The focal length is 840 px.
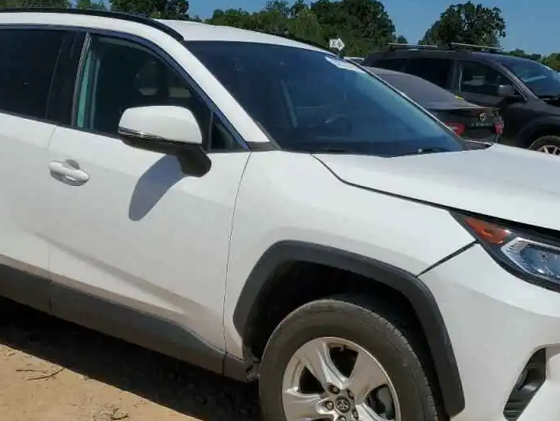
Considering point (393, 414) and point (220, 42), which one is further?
point (220, 42)

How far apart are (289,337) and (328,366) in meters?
0.19

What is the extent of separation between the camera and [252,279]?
10.7ft

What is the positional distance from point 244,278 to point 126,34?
4.64 feet

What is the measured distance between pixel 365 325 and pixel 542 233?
68 cm

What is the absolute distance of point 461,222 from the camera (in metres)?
2.84

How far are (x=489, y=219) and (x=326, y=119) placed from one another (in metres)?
1.20

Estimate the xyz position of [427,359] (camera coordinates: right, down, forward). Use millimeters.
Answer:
(511, 516, 2888)

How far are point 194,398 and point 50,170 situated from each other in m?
1.31

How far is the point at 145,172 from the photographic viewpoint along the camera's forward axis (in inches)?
142

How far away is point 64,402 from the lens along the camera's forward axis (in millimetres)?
4111

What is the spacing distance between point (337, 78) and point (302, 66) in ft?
0.67

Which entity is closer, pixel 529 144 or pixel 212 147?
pixel 212 147

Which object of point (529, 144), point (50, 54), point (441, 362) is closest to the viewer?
point (441, 362)

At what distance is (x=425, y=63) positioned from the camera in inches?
474

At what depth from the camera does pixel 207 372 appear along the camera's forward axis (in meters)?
4.49

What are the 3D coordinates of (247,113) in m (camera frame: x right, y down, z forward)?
(-0.14, -0.40, 3.53)

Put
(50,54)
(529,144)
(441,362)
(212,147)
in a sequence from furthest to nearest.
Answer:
1. (529,144)
2. (50,54)
3. (212,147)
4. (441,362)

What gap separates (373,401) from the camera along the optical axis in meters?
3.05

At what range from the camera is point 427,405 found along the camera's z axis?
2.84m

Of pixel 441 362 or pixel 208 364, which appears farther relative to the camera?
pixel 208 364

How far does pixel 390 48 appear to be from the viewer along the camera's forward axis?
495 inches

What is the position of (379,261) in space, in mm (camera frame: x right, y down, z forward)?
(345, 178, 2916)
